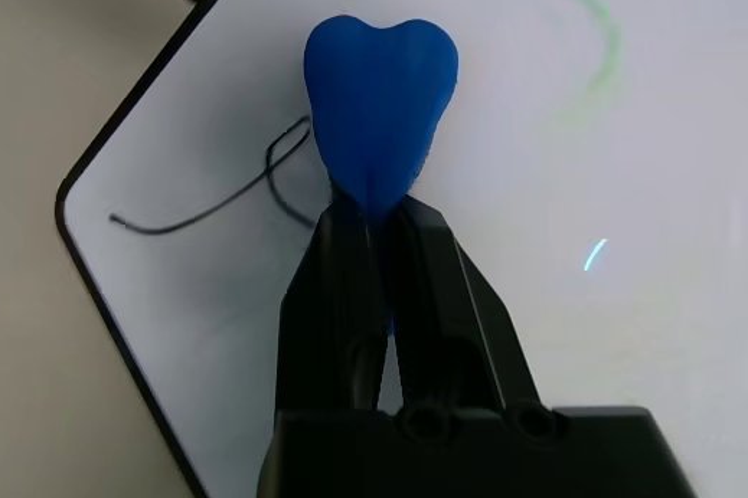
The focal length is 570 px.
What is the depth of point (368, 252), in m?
0.102
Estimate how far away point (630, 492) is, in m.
0.061
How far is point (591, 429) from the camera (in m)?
0.067
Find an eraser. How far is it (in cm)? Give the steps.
Position in the image: (381, 107)
Opposite edges: (374, 220), (382, 28)
Span in the image = √((382 - 374)² + (220 - 28)²) = 192 px
Actual span ≈ 4.1 cm
Depth = focal length · actual span / span in the image = 570 · 4.1 / 192 = 12.2 cm
